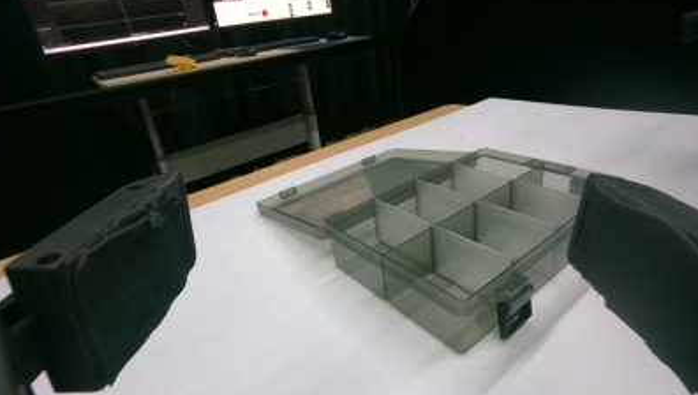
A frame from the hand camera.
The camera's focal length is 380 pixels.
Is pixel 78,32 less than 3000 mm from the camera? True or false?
true

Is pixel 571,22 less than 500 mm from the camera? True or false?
false

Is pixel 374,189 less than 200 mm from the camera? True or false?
false

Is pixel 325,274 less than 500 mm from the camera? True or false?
true

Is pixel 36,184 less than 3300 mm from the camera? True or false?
true

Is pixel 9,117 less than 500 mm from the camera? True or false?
false

